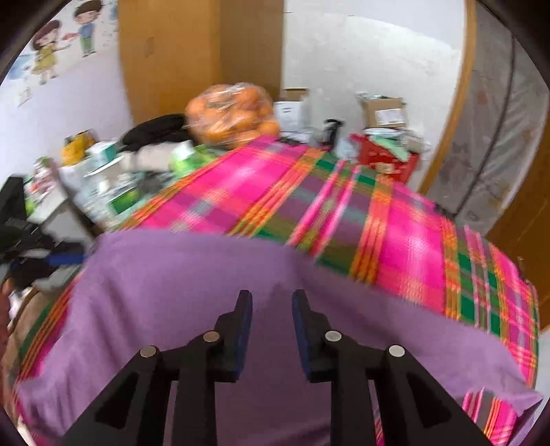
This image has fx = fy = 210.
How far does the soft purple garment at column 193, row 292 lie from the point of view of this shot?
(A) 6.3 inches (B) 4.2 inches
(A) 6.3 inches
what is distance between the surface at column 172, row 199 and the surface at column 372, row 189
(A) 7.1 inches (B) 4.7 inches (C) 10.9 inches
(C) 10.9 inches
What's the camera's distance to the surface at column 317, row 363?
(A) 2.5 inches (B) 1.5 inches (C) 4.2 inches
(A) 2.5 inches
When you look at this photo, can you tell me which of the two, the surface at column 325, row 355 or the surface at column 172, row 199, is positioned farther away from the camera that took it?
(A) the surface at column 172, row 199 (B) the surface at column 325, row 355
(A) the surface at column 172, row 199
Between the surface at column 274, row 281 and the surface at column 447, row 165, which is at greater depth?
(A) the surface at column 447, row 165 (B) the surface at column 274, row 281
(A) the surface at column 447, row 165
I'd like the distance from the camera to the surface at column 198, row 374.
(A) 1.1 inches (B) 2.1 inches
(B) 2.1 inches
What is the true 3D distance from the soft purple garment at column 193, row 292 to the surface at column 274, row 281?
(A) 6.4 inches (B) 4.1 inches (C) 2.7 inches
(C) 2.7 inches
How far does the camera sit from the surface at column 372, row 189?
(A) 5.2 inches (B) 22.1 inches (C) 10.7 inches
(C) 10.7 inches
